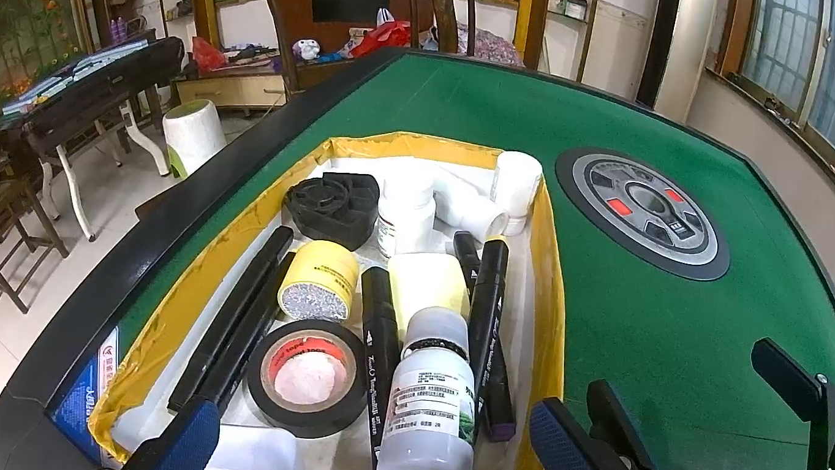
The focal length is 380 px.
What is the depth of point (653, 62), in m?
1.28
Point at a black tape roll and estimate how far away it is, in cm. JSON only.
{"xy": [309, 377], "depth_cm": 19.5}
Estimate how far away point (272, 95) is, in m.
2.09
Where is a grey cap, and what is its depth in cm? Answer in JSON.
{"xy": [438, 325], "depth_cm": 16.3}
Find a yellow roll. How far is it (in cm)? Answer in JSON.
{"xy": [319, 280], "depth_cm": 18.9}
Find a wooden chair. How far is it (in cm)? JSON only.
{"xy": [441, 7], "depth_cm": 123.7}
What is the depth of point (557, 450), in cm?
8.6
